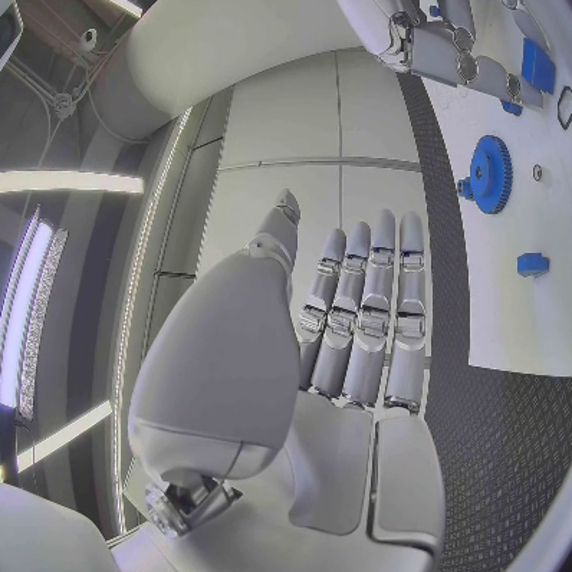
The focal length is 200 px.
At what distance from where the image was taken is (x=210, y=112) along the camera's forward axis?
6.213ft

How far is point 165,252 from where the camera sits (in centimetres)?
175.6

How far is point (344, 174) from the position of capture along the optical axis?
0.911 meters

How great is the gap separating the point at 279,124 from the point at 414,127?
100.0 cm

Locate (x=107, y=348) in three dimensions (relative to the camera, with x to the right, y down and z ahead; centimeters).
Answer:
(-154.7, 46.0, 122.0)

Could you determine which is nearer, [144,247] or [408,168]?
[408,168]

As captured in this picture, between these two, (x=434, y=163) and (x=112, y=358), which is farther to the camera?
(x=112, y=358)

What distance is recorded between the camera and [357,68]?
954 mm

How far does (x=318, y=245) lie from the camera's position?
90.8 centimetres

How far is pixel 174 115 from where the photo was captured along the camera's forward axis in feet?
4.758

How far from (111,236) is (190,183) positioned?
92.9 centimetres

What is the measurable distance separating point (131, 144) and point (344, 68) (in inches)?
87.25

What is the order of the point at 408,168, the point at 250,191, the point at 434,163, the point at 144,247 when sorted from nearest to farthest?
1. the point at 434,163
2. the point at 408,168
3. the point at 250,191
4. the point at 144,247

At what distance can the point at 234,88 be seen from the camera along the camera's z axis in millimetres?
1305

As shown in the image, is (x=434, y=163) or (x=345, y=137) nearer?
(x=434, y=163)

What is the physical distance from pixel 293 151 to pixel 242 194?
0.377 metres

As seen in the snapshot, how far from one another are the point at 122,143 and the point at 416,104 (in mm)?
2510

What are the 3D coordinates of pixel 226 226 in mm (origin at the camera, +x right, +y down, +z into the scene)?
(-364, -292, 1128)

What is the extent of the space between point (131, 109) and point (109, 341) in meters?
1.789

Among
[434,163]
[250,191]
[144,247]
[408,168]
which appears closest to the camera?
[434,163]

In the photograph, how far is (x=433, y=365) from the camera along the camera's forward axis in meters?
0.271

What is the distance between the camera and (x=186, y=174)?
1835 mm

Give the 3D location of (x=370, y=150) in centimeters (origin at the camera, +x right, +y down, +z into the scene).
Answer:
(45.0, -56.3, 87.4)
